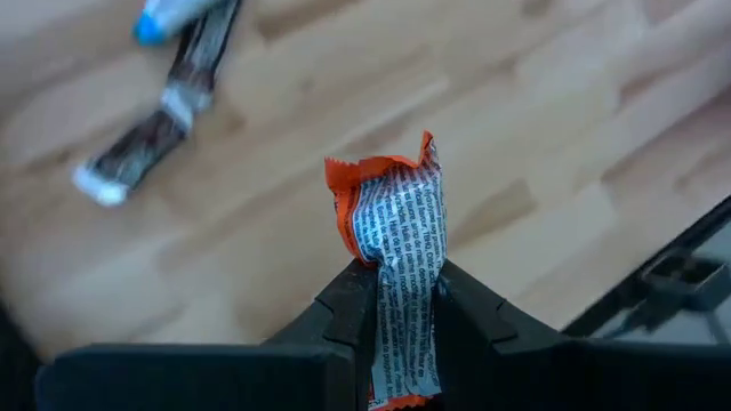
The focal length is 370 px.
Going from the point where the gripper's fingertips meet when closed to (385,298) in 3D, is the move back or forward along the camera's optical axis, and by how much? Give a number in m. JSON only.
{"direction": "back", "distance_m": 0.020}

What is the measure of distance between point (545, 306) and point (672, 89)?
0.801 feet

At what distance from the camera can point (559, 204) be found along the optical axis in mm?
320

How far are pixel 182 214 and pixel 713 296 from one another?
399 mm

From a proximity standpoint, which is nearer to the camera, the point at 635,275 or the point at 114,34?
the point at 114,34

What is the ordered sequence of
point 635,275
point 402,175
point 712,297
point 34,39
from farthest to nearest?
point 635,275
point 712,297
point 34,39
point 402,175

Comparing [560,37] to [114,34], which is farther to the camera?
[560,37]

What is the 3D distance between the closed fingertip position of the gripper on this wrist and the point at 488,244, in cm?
21.3

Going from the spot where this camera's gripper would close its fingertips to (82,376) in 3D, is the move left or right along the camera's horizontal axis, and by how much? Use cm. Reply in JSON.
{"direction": "left", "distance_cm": 3.7}

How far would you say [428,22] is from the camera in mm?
290

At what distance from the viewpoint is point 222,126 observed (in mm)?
253

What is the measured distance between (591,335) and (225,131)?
0.341 m

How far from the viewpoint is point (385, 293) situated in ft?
0.294

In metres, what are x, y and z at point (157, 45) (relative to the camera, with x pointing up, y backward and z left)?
(0.108, -0.241, 0.139)

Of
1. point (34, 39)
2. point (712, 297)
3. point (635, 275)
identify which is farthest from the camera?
point (635, 275)

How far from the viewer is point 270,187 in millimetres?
261

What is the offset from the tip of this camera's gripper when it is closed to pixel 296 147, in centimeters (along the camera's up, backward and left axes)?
(6.3, -15.6, 6.1)

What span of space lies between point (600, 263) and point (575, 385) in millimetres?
349

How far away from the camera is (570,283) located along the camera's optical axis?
323mm

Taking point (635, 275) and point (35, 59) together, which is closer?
point (35, 59)

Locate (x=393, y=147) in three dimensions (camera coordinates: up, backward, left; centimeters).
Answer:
(4.6, -28.3, -1.9)

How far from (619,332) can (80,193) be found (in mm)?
423

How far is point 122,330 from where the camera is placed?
0.238m

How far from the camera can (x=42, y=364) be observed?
0.227 metres

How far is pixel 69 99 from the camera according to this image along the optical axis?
0.230 m

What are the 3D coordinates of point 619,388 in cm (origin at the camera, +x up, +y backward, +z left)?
(-1.8, -3.6, -2.5)

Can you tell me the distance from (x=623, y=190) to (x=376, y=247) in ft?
1.119
